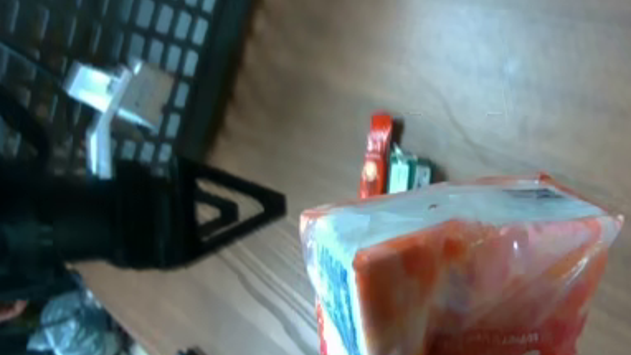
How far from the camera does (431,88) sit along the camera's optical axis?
18.00 inches

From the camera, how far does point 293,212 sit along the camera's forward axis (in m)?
0.564

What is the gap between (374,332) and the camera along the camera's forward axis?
0.269 ft

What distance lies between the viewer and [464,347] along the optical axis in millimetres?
93

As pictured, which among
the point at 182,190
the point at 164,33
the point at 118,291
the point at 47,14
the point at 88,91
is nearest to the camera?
the point at 182,190

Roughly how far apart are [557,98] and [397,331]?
352 mm

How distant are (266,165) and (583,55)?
0.342 m

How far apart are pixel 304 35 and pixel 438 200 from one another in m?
0.489

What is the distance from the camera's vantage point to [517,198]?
0.105m

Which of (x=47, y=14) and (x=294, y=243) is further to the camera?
(x=294, y=243)

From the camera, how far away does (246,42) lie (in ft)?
2.080

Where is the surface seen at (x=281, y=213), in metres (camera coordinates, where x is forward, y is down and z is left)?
(0.358, 0.024, 0.021)

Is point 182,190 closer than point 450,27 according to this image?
Yes

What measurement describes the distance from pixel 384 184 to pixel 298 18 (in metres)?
0.216

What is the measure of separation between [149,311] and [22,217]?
44.7 centimetres

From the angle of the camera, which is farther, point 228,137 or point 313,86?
point 228,137

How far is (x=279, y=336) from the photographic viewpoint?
1.854 ft

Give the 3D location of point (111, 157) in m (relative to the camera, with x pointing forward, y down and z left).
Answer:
(0.371, -0.012, 0.130)

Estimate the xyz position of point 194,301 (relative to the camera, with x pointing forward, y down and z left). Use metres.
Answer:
(0.671, 0.151, 0.144)

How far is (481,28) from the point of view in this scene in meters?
0.429

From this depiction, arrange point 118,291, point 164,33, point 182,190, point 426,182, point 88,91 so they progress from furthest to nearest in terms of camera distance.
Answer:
point 118,291, point 164,33, point 426,182, point 88,91, point 182,190

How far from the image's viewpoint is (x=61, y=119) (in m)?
0.528

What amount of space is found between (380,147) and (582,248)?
389 mm
